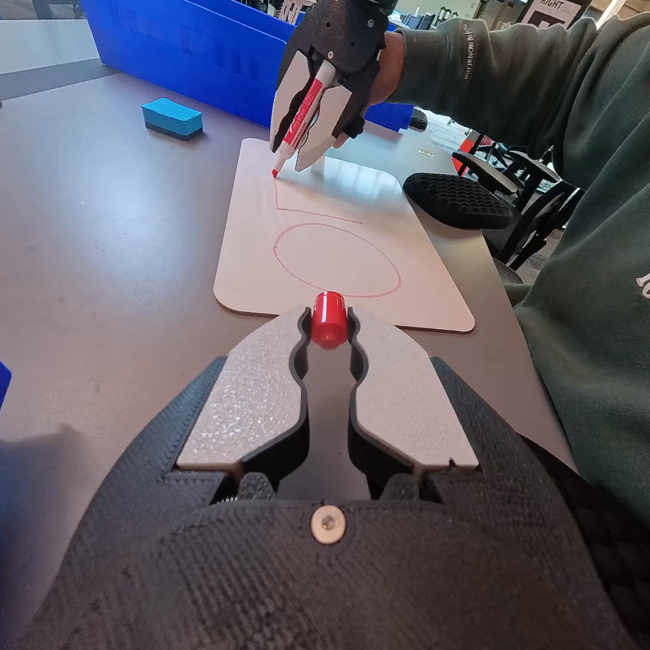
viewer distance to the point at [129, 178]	11 in
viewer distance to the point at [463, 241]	15 in
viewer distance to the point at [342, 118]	12 in
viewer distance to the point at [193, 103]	17 in
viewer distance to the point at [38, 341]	6 in
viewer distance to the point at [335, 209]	13 in
